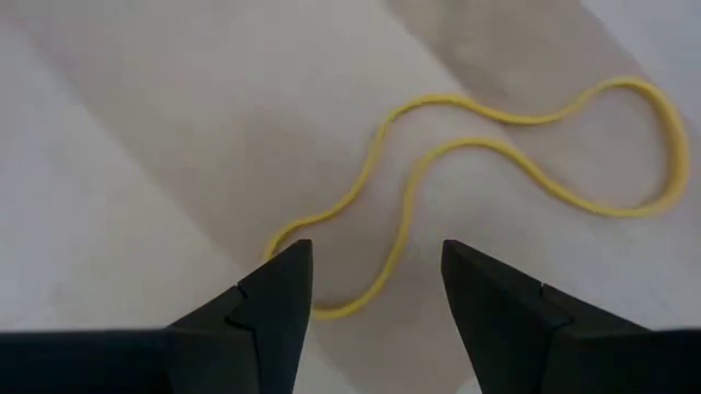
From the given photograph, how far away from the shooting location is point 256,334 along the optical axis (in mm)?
58

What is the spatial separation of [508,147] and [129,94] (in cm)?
12.4

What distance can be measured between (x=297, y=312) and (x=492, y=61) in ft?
0.320

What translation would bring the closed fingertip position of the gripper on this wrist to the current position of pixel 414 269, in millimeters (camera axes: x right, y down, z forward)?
(11, 6, 7)

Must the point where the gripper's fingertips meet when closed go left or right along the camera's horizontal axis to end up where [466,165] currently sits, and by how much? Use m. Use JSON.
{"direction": "right", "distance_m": 0.028}

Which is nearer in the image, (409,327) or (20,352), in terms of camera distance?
(20,352)

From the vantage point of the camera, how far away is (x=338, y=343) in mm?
117

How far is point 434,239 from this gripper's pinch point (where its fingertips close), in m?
0.019

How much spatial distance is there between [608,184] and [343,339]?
0.333 ft

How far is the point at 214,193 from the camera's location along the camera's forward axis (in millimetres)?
115

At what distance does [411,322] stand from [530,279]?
0.163 ft

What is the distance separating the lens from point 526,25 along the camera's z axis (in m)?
0.115

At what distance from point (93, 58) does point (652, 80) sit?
0.182m

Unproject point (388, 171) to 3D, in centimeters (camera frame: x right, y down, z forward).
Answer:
(1.3, -0.8, 11.5)

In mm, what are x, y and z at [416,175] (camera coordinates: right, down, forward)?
(22, -6, 115)

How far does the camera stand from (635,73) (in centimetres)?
11.5

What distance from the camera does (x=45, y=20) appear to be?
0.113 meters

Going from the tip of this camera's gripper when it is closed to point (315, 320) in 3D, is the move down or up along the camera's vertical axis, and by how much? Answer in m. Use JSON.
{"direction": "down", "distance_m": 0.023}

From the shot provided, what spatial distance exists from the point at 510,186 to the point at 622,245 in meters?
0.043

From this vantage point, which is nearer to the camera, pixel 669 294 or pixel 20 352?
pixel 20 352

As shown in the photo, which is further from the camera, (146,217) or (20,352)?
(146,217)

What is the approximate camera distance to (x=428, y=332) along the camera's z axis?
0.383 ft

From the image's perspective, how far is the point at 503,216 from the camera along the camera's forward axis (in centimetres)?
11.6

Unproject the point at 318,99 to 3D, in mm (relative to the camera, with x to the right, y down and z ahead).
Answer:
(-10, -31, 115)

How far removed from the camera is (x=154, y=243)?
115 mm
